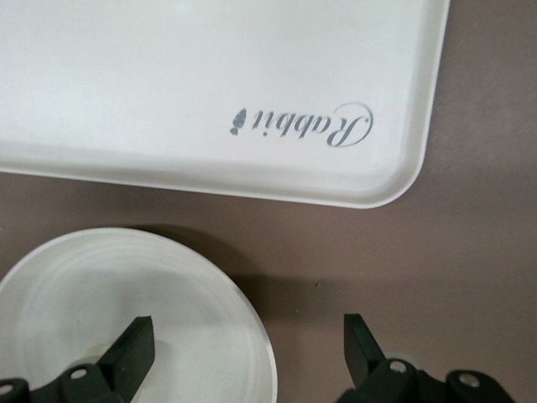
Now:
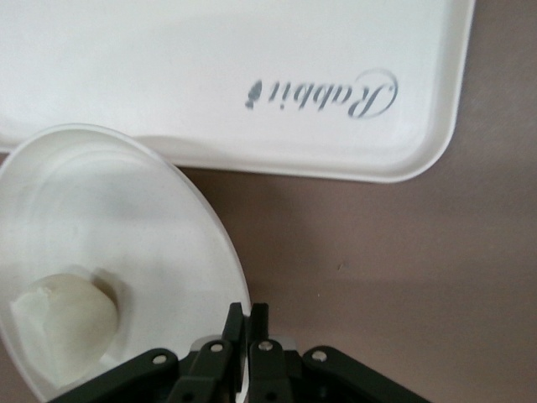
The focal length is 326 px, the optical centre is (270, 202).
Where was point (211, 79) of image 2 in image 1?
[197, 106]
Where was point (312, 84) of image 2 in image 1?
[293, 114]
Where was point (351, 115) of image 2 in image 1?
[329, 144]
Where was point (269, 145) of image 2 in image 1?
[253, 170]
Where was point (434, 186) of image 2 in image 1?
[405, 211]
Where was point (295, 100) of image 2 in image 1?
[277, 128]
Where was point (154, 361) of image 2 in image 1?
on the gripper
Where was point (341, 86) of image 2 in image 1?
[320, 117]
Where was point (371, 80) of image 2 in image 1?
[348, 112]
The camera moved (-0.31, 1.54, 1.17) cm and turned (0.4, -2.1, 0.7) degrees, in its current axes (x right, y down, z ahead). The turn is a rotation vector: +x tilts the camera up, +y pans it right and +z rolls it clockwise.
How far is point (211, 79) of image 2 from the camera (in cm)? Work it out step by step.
In image 1: (197, 106)
Lens distortion: small
Without the rotation = (197, 106) rotated by (-0.4, 2.1, -0.7) degrees = (208, 110)
Shift in y = 110 - 79 = 31 px
Pixels from centre = 110 - 202 = -92 px
Depth = (focal length × move down - pixels from centre × move ahead) / shift = (326 × 1.54 - (-92) × 1.17) / 31 = (502.04 - (-107.64)) / 31 = 609.68 / 31 = 19.7 cm
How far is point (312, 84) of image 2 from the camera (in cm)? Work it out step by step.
In image 1: (293, 114)
Lens distortion: small
Without the rotation = (293, 114) rotated by (-0.4, 2.1, -0.7) degrees = (304, 116)
Shift in y = 116 - 84 = 32 px
Pixels from centre = 116 - 202 = -86 px
Depth = (focal length × move down - pixels from centre × move ahead) / shift = (326 × 1.54 - (-86) × 1.17) / 32 = (502.04 - (-100.62)) / 32 = 602.66 / 32 = 18.8 cm
